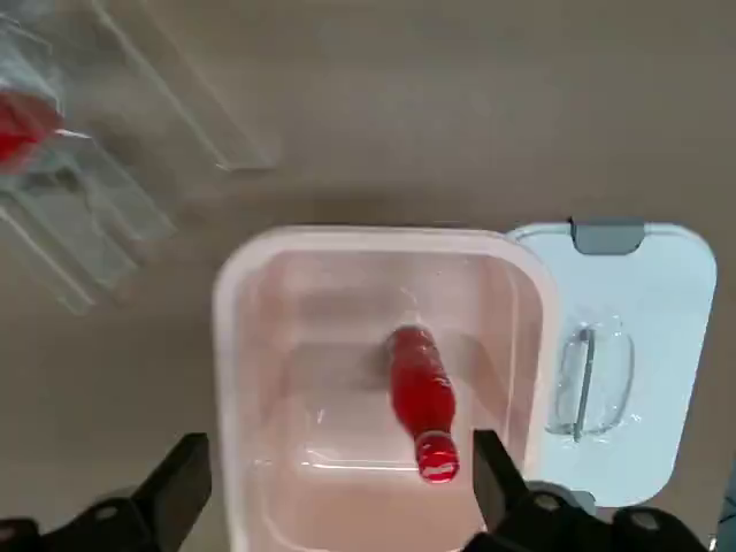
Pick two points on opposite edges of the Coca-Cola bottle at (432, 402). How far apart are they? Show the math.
True size ≈ 4.9 cm
Edges: (394, 411), (455, 398)
Apparent size = √((455 - 394)² + (411 - 398)²) = 62 px
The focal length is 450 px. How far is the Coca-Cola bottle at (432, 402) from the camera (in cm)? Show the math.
Depth = focal length · true size / apparent size = 450 · 4.9 / 62 = 35.6 cm
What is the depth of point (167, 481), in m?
0.110
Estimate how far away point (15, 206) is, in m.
0.423
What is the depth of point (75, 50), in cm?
38.7
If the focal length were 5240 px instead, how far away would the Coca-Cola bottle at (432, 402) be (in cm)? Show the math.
Depth = focal length · true size / apparent size = 5240 · 4.9 / 62 = 414.1 cm
